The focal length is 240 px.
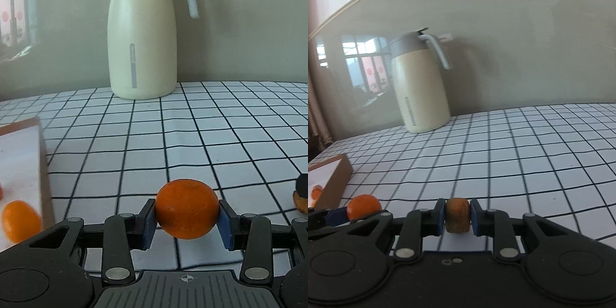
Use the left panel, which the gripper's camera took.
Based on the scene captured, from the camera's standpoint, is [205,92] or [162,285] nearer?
[162,285]

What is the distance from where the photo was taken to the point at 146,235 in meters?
0.10

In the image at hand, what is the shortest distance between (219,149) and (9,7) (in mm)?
606

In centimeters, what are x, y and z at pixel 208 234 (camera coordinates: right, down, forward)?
(4.0, 6.2, 17.0)

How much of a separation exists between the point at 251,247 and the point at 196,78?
1.696 feet

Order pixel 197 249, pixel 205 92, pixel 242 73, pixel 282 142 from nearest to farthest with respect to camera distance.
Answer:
pixel 197 249, pixel 282 142, pixel 205 92, pixel 242 73

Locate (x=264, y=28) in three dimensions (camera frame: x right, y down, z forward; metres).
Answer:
(0.256, -0.303, 0.470)

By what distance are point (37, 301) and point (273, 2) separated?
25.10 inches

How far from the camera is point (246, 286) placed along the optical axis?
53 millimetres

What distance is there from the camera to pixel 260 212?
0.601 feet

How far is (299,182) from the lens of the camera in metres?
0.16

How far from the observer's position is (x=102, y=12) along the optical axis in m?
0.46

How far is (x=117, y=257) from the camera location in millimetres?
72

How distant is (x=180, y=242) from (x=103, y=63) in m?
0.47

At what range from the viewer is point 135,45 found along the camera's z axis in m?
0.38

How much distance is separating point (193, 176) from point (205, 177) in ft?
0.04

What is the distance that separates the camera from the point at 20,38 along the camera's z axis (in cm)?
48.2

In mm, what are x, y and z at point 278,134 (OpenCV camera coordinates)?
(169, -26, 293)

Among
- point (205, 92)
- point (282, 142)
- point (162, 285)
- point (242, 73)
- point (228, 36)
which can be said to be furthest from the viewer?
point (242, 73)

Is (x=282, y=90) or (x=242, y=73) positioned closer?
(x=282, y=90)

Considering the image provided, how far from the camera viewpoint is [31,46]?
493 millimetres

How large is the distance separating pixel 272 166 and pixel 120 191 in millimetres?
163

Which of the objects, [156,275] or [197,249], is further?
[197,249]
